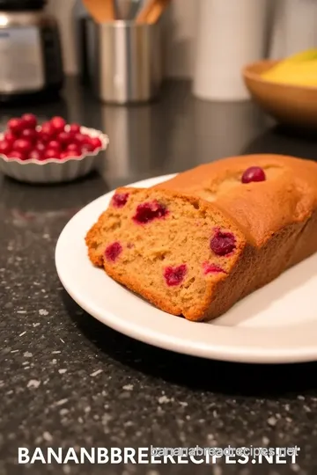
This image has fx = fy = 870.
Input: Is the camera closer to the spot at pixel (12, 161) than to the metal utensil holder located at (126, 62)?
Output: yep
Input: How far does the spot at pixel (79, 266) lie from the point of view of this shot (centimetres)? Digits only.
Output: 93.2
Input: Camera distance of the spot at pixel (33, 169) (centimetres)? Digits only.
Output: 117.4
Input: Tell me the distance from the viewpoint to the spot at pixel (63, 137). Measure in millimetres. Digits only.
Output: 1206
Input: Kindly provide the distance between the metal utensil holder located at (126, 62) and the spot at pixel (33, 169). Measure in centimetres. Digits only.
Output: 46.9
